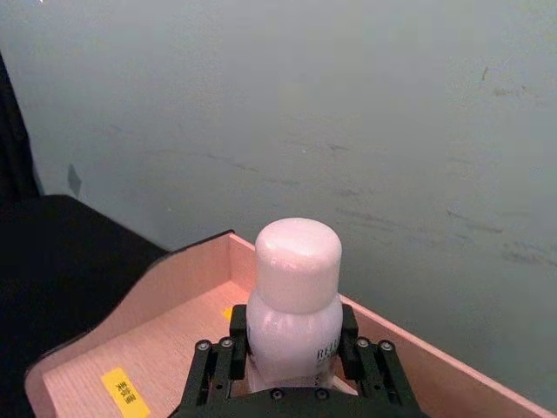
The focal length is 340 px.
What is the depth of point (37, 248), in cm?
56.1
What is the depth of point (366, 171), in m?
0.30
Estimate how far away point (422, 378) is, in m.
0.21
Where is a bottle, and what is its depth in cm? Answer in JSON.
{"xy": [294, 306], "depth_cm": 12.8}
